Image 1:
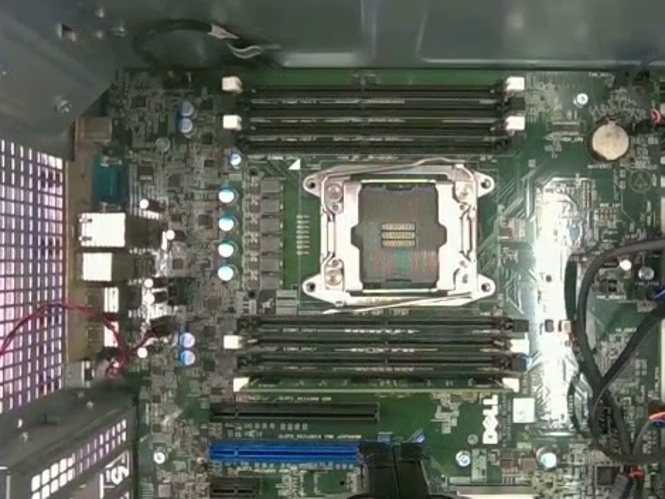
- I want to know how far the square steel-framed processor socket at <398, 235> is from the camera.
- approximately 11.9 in
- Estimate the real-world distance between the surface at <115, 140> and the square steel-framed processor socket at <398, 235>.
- approximately 6.2 in
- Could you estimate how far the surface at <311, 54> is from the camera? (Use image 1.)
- approximately 11.8 in
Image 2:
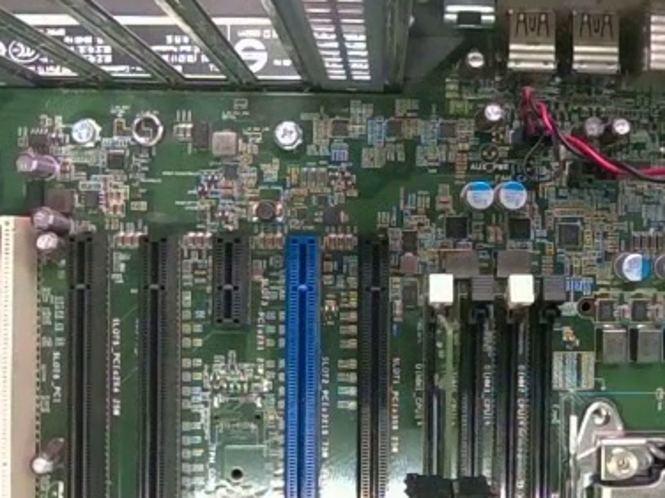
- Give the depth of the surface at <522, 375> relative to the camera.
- approximately 8.0 in
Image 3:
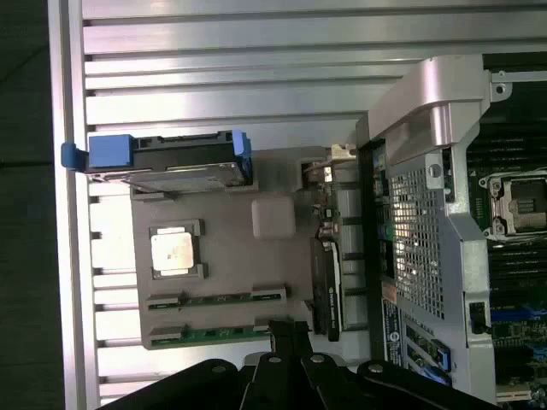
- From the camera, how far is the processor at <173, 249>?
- approximately 13.8 in
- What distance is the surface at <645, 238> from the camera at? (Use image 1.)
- approximately 11.6 in
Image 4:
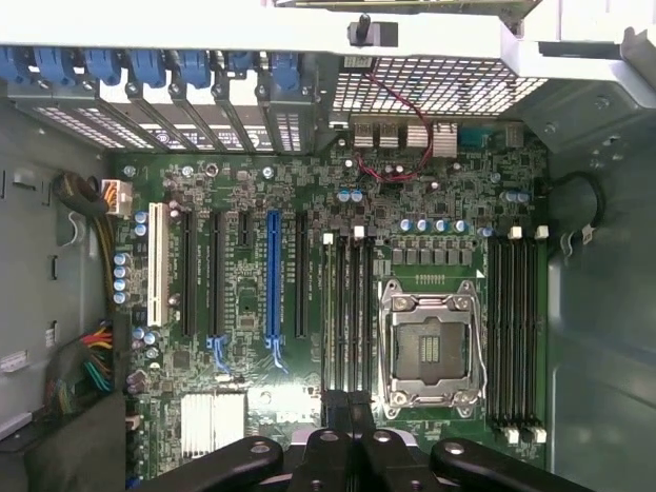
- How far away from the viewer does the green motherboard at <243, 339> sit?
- approximately 12.0 in
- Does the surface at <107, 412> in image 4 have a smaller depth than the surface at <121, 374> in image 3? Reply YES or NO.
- YES
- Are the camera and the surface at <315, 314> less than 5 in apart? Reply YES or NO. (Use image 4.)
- NO
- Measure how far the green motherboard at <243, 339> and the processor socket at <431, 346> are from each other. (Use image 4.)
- approximately 5.5 in
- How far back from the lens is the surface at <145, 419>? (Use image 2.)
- approximately 8.3 in
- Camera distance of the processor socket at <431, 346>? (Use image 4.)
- approximately 12.2 in
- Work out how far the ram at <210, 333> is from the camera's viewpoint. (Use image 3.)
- approximately 13.9 in
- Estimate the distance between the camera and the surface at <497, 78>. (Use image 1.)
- approximately 11.8 in
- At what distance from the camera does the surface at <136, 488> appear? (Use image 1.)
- approximately 12.3 in
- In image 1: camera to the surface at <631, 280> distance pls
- approximately 11.5 in
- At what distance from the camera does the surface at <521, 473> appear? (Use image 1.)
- approximately 11.7 in
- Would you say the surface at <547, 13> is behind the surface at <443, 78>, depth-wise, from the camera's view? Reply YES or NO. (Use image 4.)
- YES
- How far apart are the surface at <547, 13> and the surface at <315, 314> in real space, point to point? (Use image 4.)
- approximately 11.8 in
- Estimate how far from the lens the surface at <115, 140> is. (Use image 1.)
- approximately 11.9 in
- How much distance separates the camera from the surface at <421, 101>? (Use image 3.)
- approximately 8.7 in
